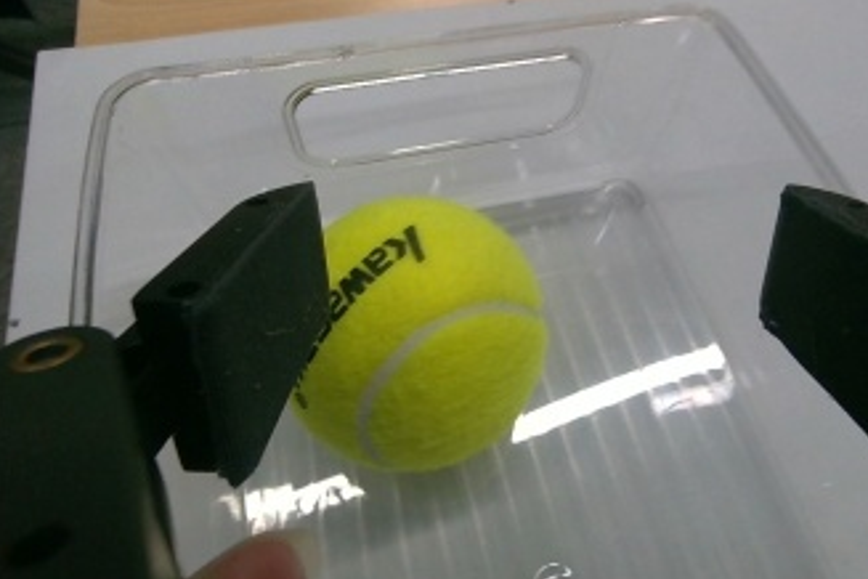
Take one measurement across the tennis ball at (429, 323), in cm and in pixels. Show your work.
True size ≈ 6.3 cm
Endpoints: (399, 469), (454, 207)
Apparent size = √((454 − 399)² + (469 − 207)²) = 268 px
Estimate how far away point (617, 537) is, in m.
0.156
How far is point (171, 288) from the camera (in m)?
0.071
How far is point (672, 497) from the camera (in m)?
0.163
